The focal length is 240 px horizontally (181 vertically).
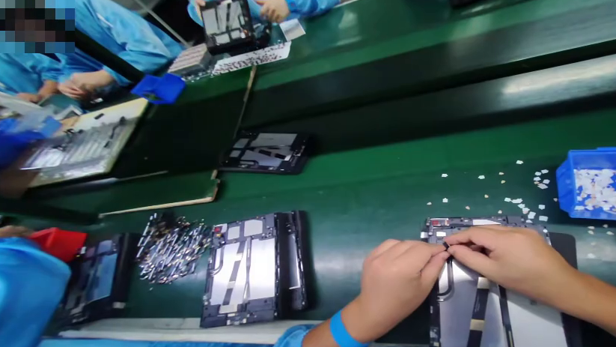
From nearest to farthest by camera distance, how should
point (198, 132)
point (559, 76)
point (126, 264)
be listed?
point (559, 76)
point (126, 264)
point (198, 132)

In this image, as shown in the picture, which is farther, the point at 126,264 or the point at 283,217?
the point at 126,264

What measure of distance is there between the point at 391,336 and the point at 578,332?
0.243m

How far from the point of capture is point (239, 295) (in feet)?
1.395

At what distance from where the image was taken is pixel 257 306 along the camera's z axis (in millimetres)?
388

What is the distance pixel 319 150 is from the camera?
0.607 meters

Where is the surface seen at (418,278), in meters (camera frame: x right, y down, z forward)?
(0.109, 0.141, 0.206)

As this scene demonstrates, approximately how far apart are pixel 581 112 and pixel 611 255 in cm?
35.2

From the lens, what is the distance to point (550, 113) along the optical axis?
1.279ft

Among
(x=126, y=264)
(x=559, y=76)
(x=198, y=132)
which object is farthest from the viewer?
(x=198, y=132)

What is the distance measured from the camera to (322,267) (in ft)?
1.426

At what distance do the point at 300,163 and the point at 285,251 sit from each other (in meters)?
0.273

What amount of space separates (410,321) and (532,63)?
743 mm

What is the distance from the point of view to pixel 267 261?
43.7cm

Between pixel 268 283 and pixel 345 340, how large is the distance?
0.213 metres

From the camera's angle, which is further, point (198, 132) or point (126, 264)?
point (198, 132)

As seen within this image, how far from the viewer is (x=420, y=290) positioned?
20.5 cm

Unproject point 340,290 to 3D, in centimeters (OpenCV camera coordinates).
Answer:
(5.1, 27.0, 38.2)

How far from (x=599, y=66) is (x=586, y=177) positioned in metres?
0.369

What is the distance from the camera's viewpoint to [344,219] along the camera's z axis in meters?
0.469

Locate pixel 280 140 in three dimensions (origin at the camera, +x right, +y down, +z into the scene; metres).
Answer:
(-0.060, -0.103, 0.680)

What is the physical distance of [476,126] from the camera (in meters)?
0.453
